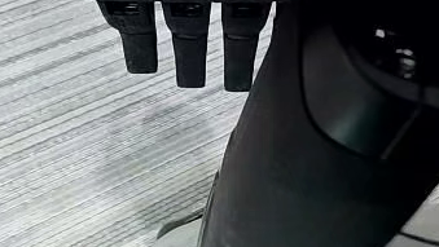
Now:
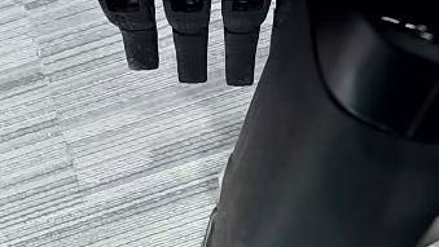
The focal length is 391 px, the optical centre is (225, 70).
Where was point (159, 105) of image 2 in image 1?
[70, 196]
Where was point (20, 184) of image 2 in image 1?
out of view
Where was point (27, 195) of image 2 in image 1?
out of view
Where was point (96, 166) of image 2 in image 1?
out of view
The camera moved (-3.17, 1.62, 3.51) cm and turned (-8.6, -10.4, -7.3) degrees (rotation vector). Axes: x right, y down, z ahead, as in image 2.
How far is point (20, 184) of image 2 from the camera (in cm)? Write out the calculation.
Match in image 1: out of view, so can't triangulate
Estimated depth ≈ 54.6 cm
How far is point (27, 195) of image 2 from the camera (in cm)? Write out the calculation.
Match in image 1: out of view, so can't triangulate
Estimated depth ≈ 54.5 cm
